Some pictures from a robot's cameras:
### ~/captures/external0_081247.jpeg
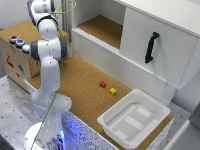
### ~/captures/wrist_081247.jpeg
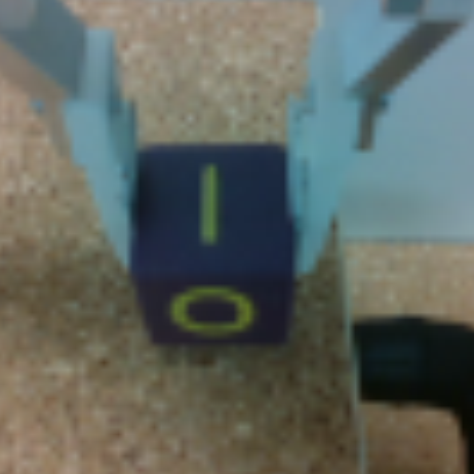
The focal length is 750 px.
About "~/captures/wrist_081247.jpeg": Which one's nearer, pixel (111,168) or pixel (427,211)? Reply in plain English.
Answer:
Pixel (111,168) is nearer.
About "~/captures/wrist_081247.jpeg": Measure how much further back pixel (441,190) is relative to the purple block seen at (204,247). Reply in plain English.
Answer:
It's 27.9 cm deeper.
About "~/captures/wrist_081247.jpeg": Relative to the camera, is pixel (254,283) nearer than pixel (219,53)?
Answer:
yes
